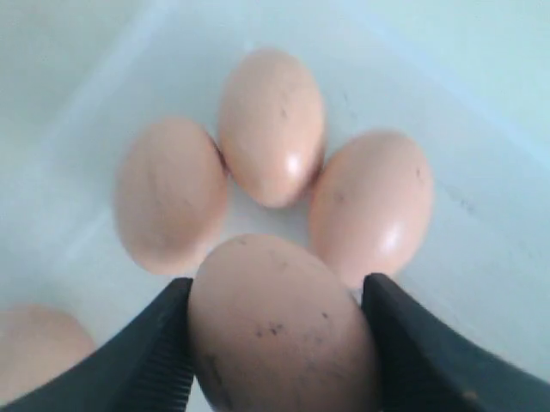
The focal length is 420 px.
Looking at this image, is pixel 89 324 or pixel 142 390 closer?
pixel 142 390

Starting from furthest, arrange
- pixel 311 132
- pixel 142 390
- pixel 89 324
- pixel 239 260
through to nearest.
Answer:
1. pixel 89 324
2. pixel 311 132
3. pixel 239 260
4. pixel 142 390

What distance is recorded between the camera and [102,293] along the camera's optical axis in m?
0.18

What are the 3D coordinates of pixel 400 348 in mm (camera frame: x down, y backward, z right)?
(34, -90, 27)

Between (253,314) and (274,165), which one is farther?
(274,165)

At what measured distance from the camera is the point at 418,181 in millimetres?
136

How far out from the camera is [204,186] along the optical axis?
14.5 centimetres

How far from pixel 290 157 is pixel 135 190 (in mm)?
52

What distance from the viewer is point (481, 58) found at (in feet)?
0.61

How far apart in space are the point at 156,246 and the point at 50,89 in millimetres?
104

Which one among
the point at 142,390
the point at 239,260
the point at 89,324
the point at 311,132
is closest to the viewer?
the point at 142,390

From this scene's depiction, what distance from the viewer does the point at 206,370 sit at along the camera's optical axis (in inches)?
3.60

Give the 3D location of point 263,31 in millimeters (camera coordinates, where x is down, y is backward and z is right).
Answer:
(-71, -191, -5)

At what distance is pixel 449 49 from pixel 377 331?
13.8 cm

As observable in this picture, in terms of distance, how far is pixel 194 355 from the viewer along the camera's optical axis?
0.319ft

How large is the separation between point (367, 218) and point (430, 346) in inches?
2.35

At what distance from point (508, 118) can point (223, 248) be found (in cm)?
14.7

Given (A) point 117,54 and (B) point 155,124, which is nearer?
(B) point 155,124

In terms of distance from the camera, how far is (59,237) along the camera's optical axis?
0.620 feet

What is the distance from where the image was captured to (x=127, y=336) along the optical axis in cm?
8.6

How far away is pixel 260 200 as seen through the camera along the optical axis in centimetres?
15.5

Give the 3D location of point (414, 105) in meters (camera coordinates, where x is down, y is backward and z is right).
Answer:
(-0.037, -0.186, 0.062)

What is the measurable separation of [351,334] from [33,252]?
0.515 feet
